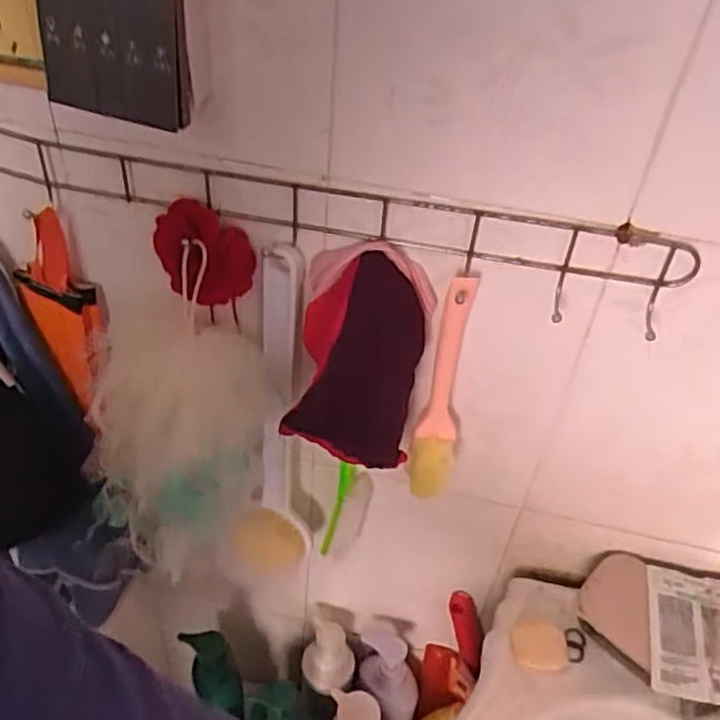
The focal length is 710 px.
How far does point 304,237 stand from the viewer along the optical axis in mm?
504

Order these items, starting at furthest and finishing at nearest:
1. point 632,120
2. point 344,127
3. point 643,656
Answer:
point 643,656 → point 344,127 → point 632,120

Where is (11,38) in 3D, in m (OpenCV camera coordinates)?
(-0.213, -0.196, 0.436)

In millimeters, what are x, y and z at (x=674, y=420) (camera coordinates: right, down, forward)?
(240, 47, 546)

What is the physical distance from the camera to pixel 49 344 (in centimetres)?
61.2

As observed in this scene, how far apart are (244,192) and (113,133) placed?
98 mm

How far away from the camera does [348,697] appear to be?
0.74 meters

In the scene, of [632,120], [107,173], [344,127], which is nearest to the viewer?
[632,120]

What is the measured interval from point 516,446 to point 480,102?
296 millimetres

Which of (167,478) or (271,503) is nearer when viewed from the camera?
(167,478)

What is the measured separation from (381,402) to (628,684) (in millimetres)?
336

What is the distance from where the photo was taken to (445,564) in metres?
0.70

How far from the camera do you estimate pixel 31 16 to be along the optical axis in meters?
0.42

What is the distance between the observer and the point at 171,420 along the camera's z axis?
524 mm

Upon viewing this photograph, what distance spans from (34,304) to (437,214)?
34.9 cm

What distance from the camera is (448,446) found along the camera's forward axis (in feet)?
1.85

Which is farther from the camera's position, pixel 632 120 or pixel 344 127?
pixel 344 127

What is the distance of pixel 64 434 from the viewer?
62.6cm

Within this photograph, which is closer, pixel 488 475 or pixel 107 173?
pixel 107 173

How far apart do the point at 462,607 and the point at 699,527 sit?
0.24 metres

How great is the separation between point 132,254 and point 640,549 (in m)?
0.50

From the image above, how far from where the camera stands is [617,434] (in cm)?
56.8

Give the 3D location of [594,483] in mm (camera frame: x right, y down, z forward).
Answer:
(198, 104, 605)
